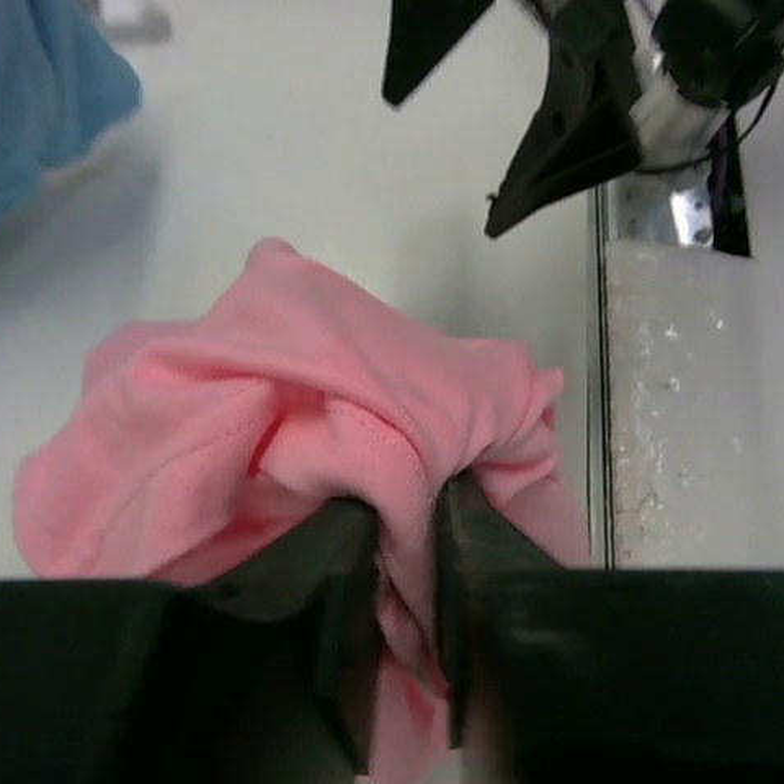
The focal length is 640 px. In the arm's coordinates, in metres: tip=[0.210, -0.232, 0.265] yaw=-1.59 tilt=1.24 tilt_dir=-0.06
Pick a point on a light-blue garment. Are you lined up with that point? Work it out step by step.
Light-blue garment: at (17, 80)
Where the gripper would land if lowered vertically: (412, 470)
Offset right in the picture ≈ -0.205 m
Offset up in the picture ≈ 0.243 m
Picture right, in the arm's axes = (cos(yaw), sin(yaw)) = (cos(-1.59), sin(-1.59)) = (-0.019, -1.000)
Picture up, in the arm's axes = (-sin(yaw), cos(yaw)) = (1.000, -0.019)
Move = offset right × picture right + offset up × picture up = -0.205 × (-0.019, -1.000) + 0.243 × (1.000, -0.019) = (0.247, 0.200) m
Target = tip + move = (0.210, -0.232) + (0.247, 0.200) = (0.457, -0.032) m
Length of the move = √(0.247² + 0.200²) = 0.318 m
Lined up (within 0.02 m)? 0.318 ≥ 0.02, so no
